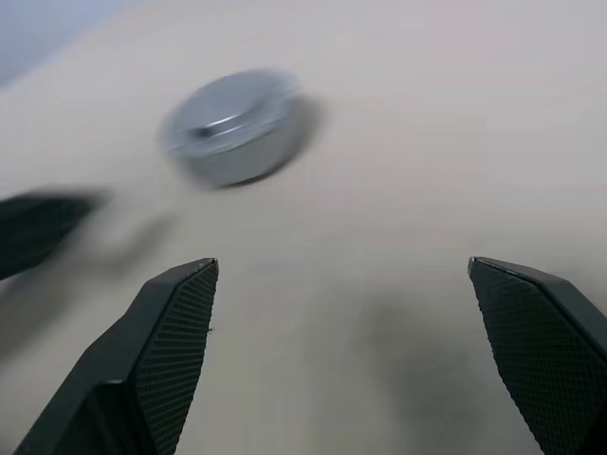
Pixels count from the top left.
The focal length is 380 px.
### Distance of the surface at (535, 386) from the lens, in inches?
2.9

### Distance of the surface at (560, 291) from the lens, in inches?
2.8

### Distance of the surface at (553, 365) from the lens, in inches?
2.7

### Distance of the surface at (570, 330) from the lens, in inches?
2.5

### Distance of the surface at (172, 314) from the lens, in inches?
2.8

